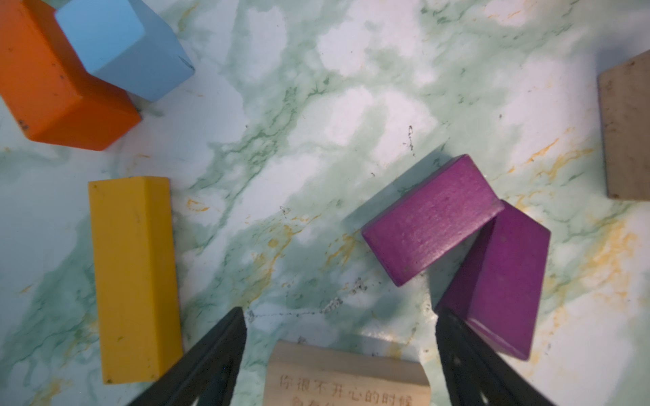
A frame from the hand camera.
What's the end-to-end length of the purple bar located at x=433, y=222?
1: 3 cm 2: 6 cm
2
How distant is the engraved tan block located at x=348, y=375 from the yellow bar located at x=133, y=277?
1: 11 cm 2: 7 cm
1
